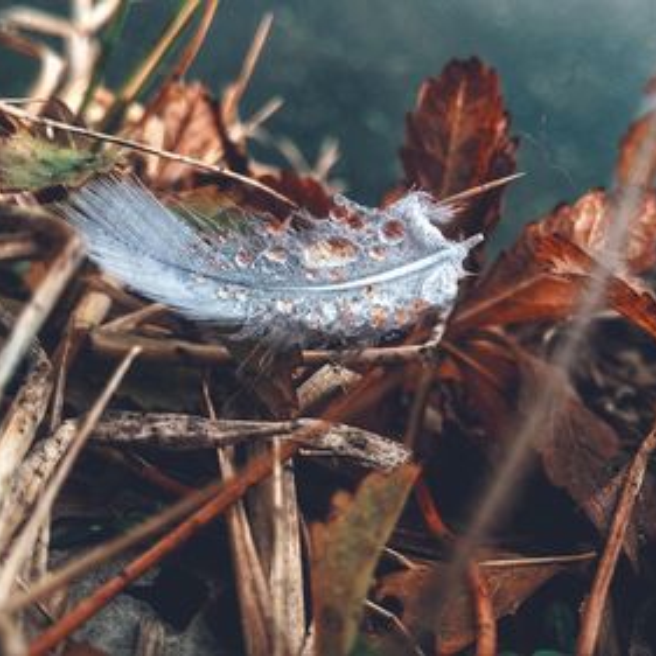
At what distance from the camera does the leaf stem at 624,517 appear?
13.6cm

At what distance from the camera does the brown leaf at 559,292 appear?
16.8cm

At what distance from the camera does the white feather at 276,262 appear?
14.9cm

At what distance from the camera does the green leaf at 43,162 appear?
14.2cm

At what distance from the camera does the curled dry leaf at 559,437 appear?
14.9cm

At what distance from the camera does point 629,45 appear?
21.2cm

